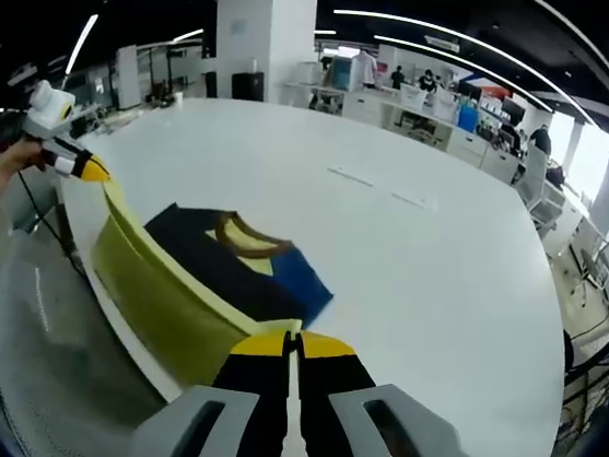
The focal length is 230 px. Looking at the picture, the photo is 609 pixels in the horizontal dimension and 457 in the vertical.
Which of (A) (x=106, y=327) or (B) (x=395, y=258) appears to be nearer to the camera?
(A) (x=106, y=327)

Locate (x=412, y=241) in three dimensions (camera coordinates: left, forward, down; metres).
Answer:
(-0.204, 0.403, 0.023)

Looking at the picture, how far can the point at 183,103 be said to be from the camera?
4.399 feet

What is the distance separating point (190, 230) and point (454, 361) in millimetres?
459

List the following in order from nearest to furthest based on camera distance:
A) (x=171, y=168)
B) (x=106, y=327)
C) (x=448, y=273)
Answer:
1. (x=106, y=327)
2. (x=448, y=273)
3. (x=171, y=168)

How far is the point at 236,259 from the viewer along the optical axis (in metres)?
0.33

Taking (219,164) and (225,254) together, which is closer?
(225,254)

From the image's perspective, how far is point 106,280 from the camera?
0.833ft

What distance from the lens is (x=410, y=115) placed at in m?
3.97

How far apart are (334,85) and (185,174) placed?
225.5 cm

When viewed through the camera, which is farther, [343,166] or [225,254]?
[343,166]

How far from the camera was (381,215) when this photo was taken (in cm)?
45.5

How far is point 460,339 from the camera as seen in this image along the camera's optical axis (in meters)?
0.25

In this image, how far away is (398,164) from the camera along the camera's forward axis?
2.208ft

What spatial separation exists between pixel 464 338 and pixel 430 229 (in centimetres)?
24.7

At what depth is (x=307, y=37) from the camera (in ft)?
8.24

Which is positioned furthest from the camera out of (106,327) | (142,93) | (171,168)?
(142,93)

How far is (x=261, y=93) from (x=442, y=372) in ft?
10.00

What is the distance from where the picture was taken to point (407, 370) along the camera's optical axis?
221mm

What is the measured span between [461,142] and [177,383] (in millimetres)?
2492

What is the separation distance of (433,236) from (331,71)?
239.4 cm

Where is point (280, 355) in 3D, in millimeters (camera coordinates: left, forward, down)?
(9, 84, 52)

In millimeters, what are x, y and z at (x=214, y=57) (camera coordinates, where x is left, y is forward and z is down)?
(1293, 2560, -2556)
